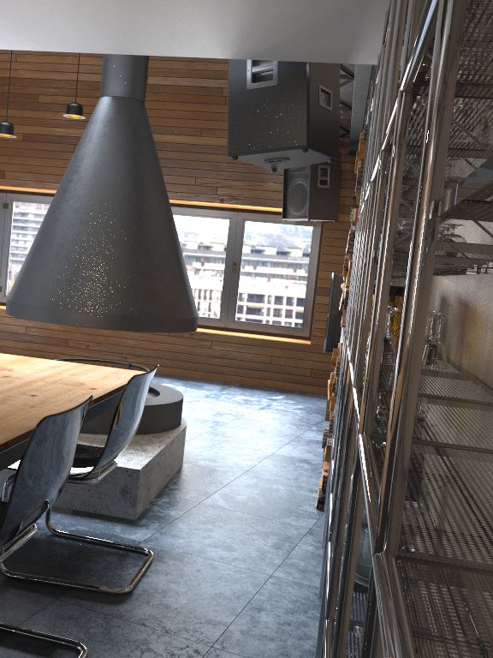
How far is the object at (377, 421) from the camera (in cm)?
410.9
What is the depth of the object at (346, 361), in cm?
408.3
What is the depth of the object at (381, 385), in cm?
407.4
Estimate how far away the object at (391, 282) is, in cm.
403.0
